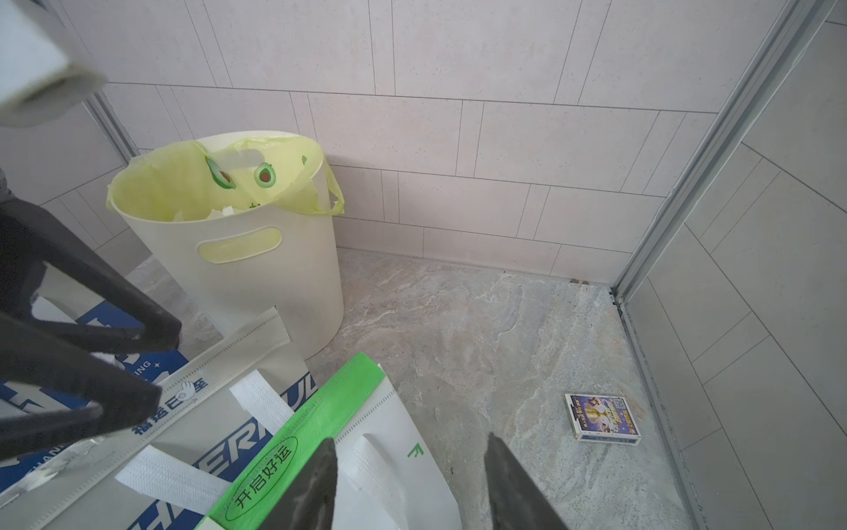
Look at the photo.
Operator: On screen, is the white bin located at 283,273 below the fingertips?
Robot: No.
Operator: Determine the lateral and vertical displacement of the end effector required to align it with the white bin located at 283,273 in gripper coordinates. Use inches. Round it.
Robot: The gripper should go 7in to the left and 3in down.
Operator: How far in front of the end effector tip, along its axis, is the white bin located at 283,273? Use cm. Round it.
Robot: Something like 30cm.
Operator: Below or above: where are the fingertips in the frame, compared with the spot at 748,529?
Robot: The fingertips appear above the spot at 748,529 in the frame.
